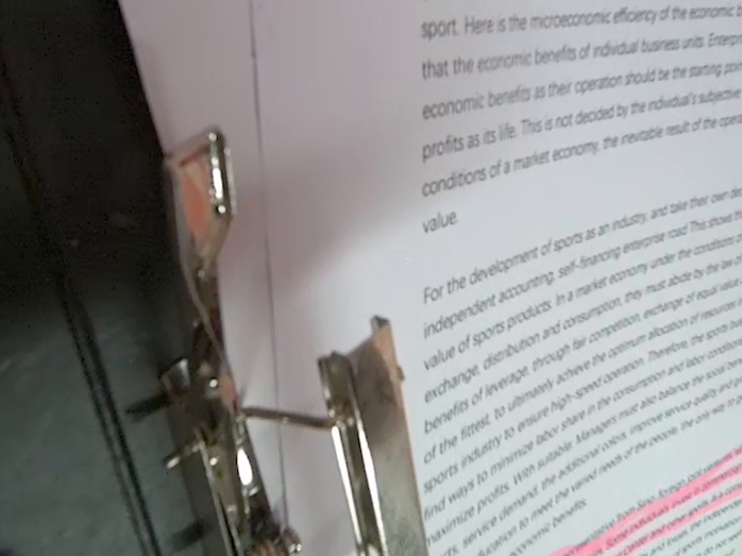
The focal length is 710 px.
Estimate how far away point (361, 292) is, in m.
0.126
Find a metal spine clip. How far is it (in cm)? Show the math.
Pixel: (251, 544)
Endpoints: (188, 488), (409, 453)
Apparent size = √((409 - 188)² + (488 - 453)²) = 224 px
Physical size ≈ 3.5 cm
Distance = focal length × physical size / apparent size = 710 × 3.5 / 224 = 11.1 cm
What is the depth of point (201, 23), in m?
0.097
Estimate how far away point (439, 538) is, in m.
0.155
